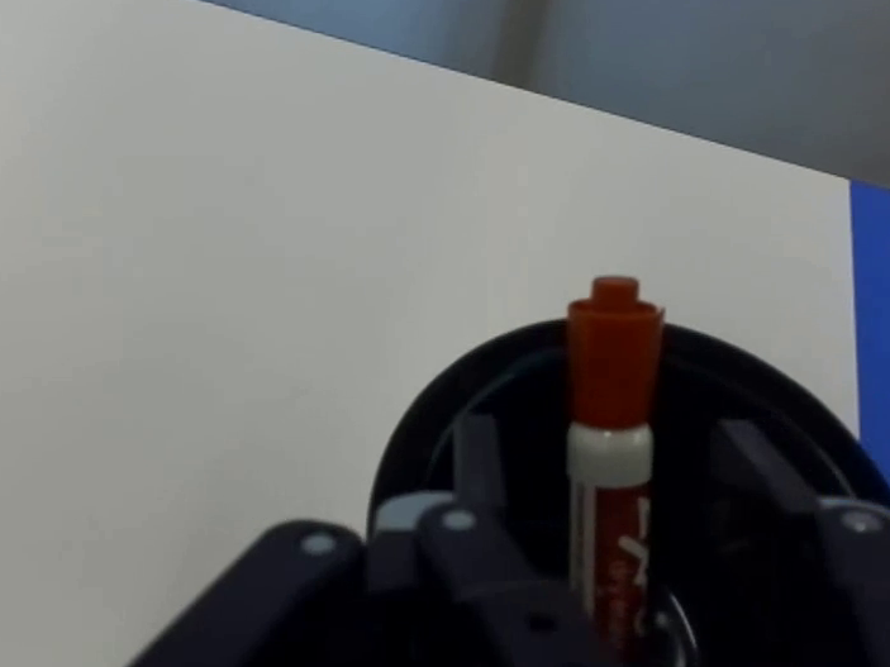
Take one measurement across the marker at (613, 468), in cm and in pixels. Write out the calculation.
Physical size ~ 1.6 cm
Opposite edges: (567, 468), (651, 468)
Size in pixels = 651 - 567 = 84 px
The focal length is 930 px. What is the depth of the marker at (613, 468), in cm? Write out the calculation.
Depth = focal length * physical size / size in pixels = 930 * 1.6 / 84 = 17.7 cm
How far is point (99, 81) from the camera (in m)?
0.340
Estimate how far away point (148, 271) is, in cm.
29.8
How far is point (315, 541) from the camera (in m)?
0.117
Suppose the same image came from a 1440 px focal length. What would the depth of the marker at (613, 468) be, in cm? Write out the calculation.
Depth = focal length * physical size / size in pixels = 1440 * 1.6 / 84 = 27.4 cm
